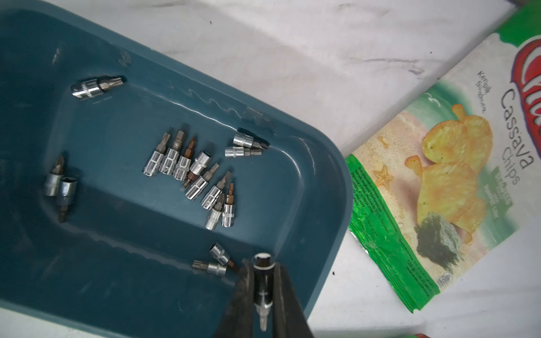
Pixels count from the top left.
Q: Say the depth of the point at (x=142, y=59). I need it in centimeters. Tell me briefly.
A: 11.0 cm from the camera.
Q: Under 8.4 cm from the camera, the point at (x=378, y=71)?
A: no
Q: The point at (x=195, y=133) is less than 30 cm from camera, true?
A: yes
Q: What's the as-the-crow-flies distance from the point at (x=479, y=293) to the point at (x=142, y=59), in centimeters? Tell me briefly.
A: ~40.5 cm
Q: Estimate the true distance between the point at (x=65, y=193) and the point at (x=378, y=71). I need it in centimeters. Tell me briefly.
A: Estimated: 30.2 cm.
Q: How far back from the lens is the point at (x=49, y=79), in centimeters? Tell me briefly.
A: I'd estimate 14.7 cm.
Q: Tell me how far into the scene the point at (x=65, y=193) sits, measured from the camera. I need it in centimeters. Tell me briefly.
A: Its depth is about 16.2 cm.
